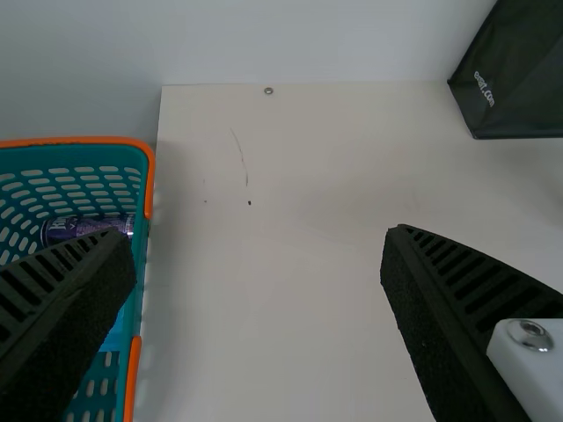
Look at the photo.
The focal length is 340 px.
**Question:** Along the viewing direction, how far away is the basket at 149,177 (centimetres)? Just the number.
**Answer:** 39.0

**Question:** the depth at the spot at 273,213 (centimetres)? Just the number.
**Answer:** 45.0

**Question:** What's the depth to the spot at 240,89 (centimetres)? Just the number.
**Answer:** 55.1

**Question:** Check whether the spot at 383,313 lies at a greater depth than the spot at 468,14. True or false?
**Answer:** false

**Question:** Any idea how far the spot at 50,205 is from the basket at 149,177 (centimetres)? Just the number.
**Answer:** 24.1

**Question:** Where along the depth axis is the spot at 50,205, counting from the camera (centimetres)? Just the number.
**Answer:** 51.8

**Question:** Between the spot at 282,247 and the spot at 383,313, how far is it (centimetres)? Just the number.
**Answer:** 14.2

